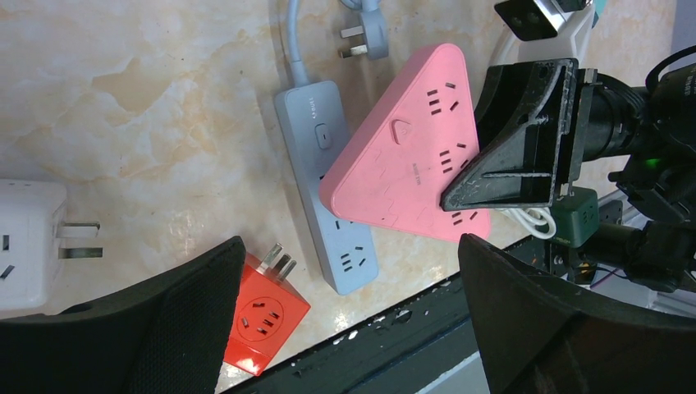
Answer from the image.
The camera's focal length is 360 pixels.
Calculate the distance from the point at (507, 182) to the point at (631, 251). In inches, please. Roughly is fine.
13 inches

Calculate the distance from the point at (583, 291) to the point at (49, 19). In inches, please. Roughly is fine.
11 inches

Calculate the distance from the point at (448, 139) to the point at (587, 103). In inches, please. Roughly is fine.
4 inches

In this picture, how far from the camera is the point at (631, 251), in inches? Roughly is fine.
18 inches

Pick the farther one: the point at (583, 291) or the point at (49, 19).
the point at (49, 19)

